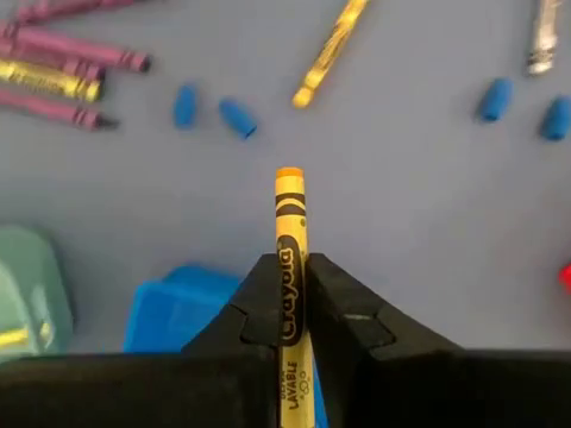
(1) How far is point (295, 307) from me, looking through this camera, in cm? Leave out the unit.
Solution: 9.7
(2) Distance of point (401, 161) from the lens, in cm? Leave out the unit.
Solution: 23.3
(3) Camera-to-point (468, 274) range, in cm? Leave out the unit.
Solution: 25.5
(4) what depth is point (459, 83) at
(in cm) Leave out the unit.
Solution: 22.4
(5) Depth estimate for point (170, 262), please. (in cm) Leave out the unit.
Solution: 23.6
